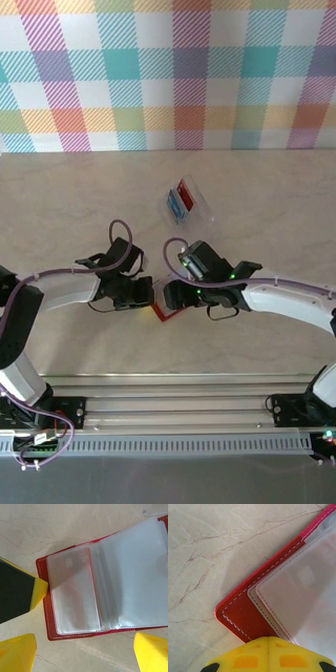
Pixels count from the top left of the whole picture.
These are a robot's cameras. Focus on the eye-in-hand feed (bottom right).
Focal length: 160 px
**Teleop question: on the wrist feed, do I drive up or down to aim at the pale square at (306, 574)?**
Up

**What's the along-axis gap between the gripper tips and the pale square at (306, 574)?**
Approx. 10 mm

**Where's the pale square at (306, 574) relative to the claw, left or right?**
Right

